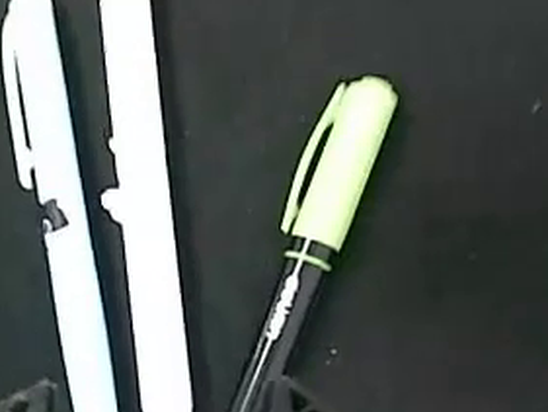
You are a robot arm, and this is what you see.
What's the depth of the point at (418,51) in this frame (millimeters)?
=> Depth: 221 mm.
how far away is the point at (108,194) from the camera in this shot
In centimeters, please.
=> The depth is 21.5 cm.
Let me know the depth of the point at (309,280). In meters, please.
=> I'd say 0.209 m.
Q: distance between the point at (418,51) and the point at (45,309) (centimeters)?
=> ~10.8 cm
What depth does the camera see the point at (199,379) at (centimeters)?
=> The depth is 21.2 cm.
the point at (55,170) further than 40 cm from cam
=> no
